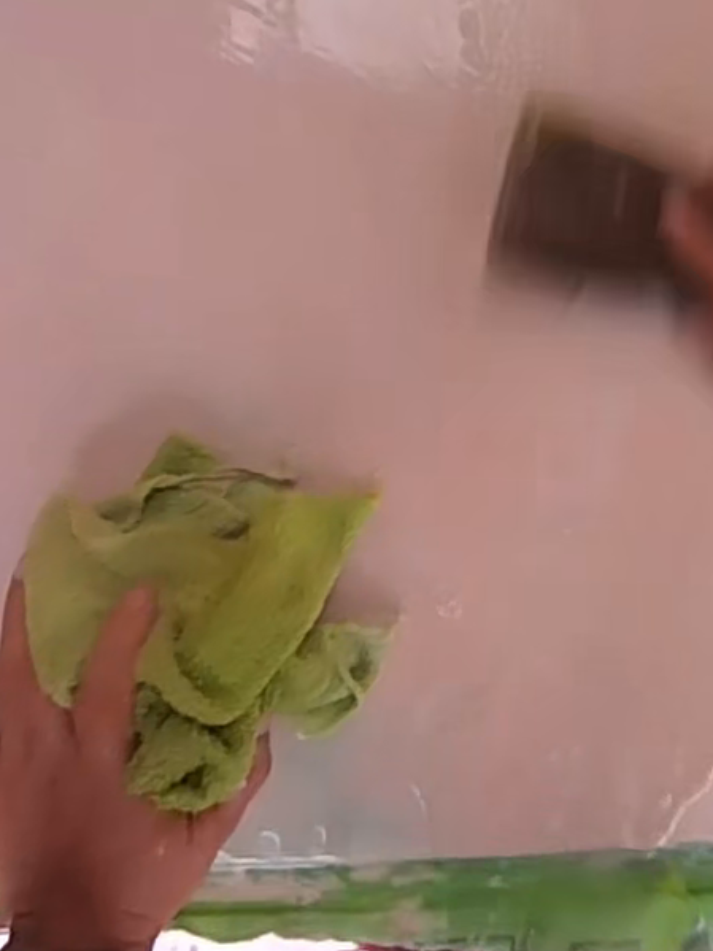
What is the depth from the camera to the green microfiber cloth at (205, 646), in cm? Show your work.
Edge pixels: (178, 435), (178, 813)
Actual size across the line of sight: about 14.8 cm
Size in pixels = 813 - 435 = 378 px
Focal length: about 920 px
Distance from the camera = focal length * actual size / size in pixels = 920 * 14.8 / 378 = 36.0 cm
